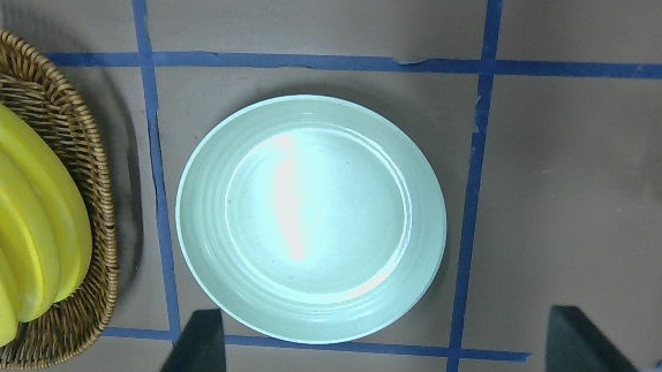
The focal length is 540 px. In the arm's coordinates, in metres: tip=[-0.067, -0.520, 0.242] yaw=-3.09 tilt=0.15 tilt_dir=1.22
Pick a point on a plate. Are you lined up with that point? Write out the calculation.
Plate: pixel (311, 214)
Where the gripper would land: (388, 137)
Offset right in the image ≈ -0.057 m
Offset up in the image ≈ -0.064 m
Image right, in the arm's axes = (cos(yaw), sin(yaw)) = (cos(-3.09), sin(-3.09)) = (-0.999, -0.052)
Image up, in the arm's axes = (-sin(yaw), cos(yaw)) = (0.052, -0.999)
Move = offset right × image right + offset up × image up = -0.057 × (-0.999, -0.052) + (-0.064) × (0.052, -0.999) = (0.054, 0.067) m
New position = tip + move = (-0.067, -0.520) + (0.054, 0.067) = (-0.013, -0.453) m
Length of the move = √(0.054² + 0.067²) = 0.086 m
Lined up (within 0.02 m)? 0.086 ≥ 0.02, so no
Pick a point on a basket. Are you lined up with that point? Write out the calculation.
Basket: pixel (7, 69)
Where the gripper would land: (388, 137)
Offset right in the image ≈ -0.268 m
Offset up in the image ≈ 0.048 m
Image right, in the arm's axes = (cos(yaw), sin(yaw)) = (cos(-3.09), sin(-3.09)) = (-0.999, -0.052)
Image up, in the arm's axes = (-sin(yaw), cos(yaw)) = (0.052, -0.999)
Move = offset right × image right + offset up × image up = -0.268 × (-0.999, -0.052) + 0.048 × (0.052, -0.999) = (0.270, -0.034) m
New position = tip + move = (-0.067, -0.520) + (0.270, -0.034) = (0.203, -0.554) m
Length of the move = √(0.270² + (-0.034)²) = 0.272 m
Lined up (within 0.02 m)? 0.272 ≥ 0.02, so no
